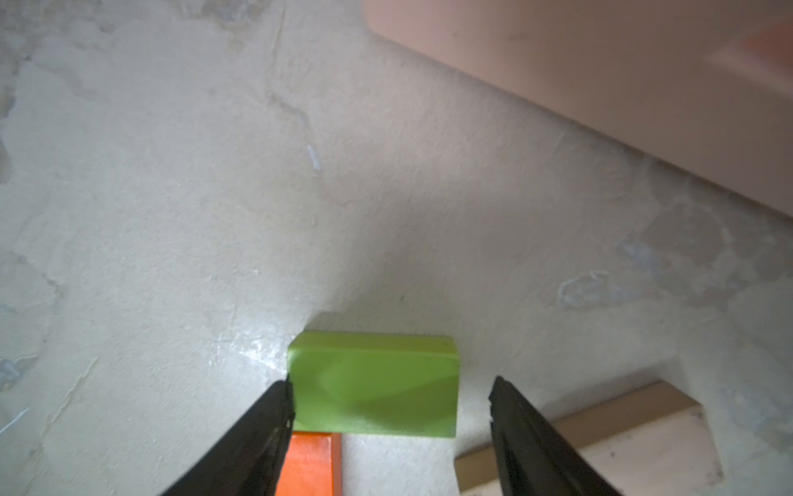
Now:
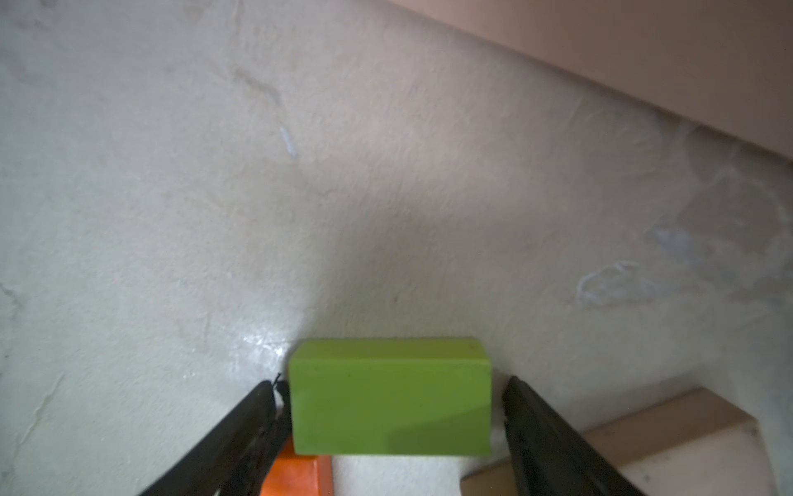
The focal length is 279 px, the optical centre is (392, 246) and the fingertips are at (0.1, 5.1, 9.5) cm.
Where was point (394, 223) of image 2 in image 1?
[403, 232]
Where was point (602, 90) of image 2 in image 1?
[580, 127]
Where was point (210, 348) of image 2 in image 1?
[235, 337]
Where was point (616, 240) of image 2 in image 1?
[591, 252]
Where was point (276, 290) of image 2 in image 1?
[298, 287]
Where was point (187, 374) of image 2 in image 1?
[213, 360]
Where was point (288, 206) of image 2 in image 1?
[312, 213]
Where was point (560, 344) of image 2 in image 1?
[542, 340]
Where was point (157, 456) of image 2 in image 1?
[180, 436]
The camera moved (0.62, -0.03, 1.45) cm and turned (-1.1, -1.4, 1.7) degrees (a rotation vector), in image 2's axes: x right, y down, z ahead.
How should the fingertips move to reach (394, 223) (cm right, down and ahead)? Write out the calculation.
Same point in image 1: (403, 232)
Lens distortion: small
Corrected for the turn = (403, 232) rotated by (1.1, 1.4, -1.7) degrees = (409, 226)
Shift in x = 409 - 394 = 15 px
Pixels from centre = 409 - 392 = 17 px
Depth = (focal length * move right - pixels from centre * move ahead) / shift = (279 * 0.62 - 17 * 1.45) / 15 = (172.98 - 24.65) / 15 = 148.33 / 15 = 9.9 cm
Right of the camera = (x - centre x) * depth / focal length = (394 - 392) * 9.9 / 279 = 0.1 cm
Down from the camera = (y - centre y) * depth / focal length = (223 - 246) * 9.9 / 279 = -0.8 cm
Offset = (right, down, depth) - fingertips = (0.1, -0.8, 9.9) - (0.1, 5.1, 9.5) = (0.0, -5.9, 0.4) cm
Would closing now pinch that exact spot? no
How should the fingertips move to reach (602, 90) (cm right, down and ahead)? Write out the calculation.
Same point in image 1: (580, 127)
Lens distortion: small
Corrected for the turn = (580, 127) rotated by (1.1, 1.4, -1.7) degrees = (588, 113)
Shift in y = 113 - 90 = 23 px
Pixels from centre = 113 - 246 = -133 px
Depth = (focal length * move down - pixels from centre * move ahead) / shift = (279 * (-0.03) - (-133) * 1.45) / 23 = (-8.37 - (-192.85)) / 23 = 184.48 / 23 = 8.0 cm
Right of the camera: about 6.1 cm
Down from the camera: about -4.2 cm
Offset = (right, down, depth) - fingertips = (6.1, -4.2, 8.0) - (0.1, 5.1, 9.5) = (6.0, -9.3, -1.5) cm
Would closing now pinch that exact spot? no
